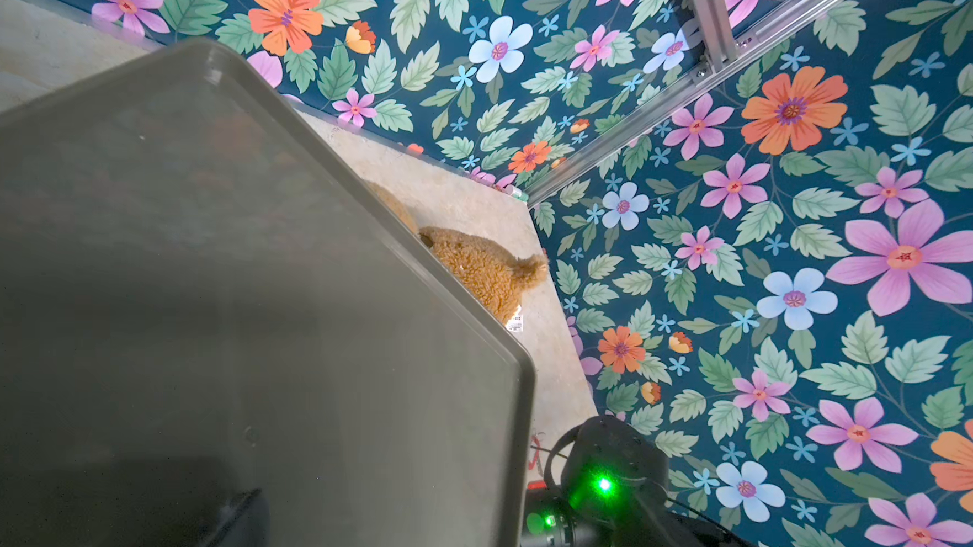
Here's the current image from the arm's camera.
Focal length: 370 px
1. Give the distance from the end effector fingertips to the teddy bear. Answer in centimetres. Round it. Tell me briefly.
29 cm in a straight line.
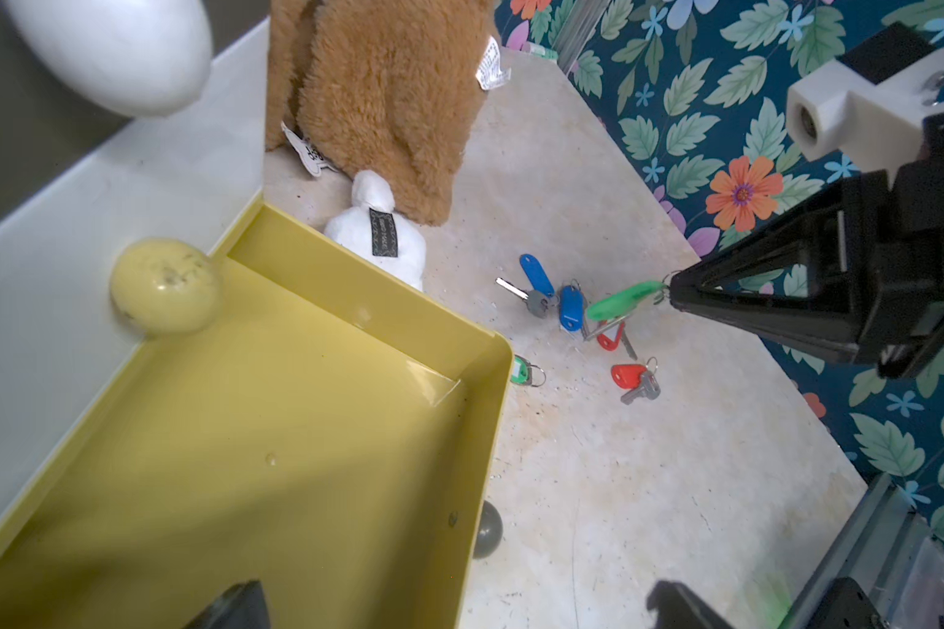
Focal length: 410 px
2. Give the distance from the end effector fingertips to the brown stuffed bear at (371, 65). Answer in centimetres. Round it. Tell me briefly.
30 cm in a straight line.
